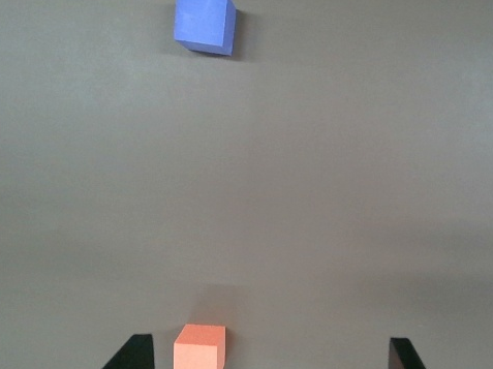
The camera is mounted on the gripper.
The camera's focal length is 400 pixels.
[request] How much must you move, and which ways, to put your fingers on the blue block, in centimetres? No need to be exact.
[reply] Roughly 10 centimeters to the left, 24 centimeters up and 34 centimeters forward.
